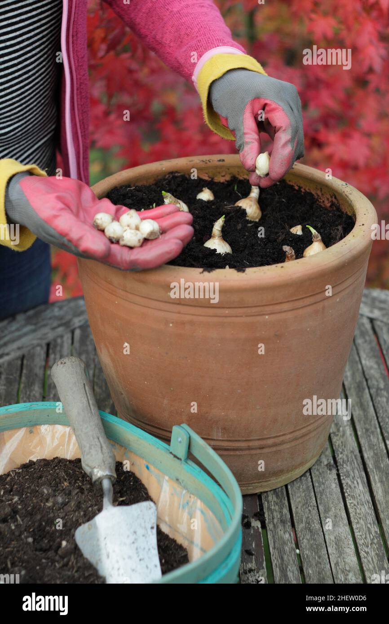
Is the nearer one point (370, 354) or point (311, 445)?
point (311, 445)

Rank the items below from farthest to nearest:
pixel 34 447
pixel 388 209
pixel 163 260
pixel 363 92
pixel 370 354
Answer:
pixel 388 209 → pixel 363 92 → pixel 370 354 → pixel 34 447 → pixel 163 260

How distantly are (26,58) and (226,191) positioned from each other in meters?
0.47

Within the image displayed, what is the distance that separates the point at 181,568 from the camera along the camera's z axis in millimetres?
673

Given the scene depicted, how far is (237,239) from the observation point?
1.10 m

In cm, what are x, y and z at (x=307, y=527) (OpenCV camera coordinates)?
(20, 37, 105)

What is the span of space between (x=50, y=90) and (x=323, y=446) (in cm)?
89

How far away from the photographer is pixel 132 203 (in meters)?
1.19

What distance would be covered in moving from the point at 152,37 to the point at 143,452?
0.84 m

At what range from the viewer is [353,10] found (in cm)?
161

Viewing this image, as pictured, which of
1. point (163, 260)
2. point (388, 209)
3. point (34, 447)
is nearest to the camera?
point (163, 260)

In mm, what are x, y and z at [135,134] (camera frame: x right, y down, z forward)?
(-186, -566, 1930)

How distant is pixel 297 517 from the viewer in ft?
3.51

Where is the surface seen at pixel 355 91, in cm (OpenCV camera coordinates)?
(51, -69, 191)

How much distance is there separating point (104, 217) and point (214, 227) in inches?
9.2

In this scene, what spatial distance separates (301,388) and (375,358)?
0.54 m

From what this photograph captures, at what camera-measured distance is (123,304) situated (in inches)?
37.8

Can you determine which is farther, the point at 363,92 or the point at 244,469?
the point at 363,92

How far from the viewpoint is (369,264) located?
2.38 meters

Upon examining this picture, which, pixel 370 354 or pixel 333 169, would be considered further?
pixel 333 169

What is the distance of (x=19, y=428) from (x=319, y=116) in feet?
4.76

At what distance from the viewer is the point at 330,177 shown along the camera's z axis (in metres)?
1.23

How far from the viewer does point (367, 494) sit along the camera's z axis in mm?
1116
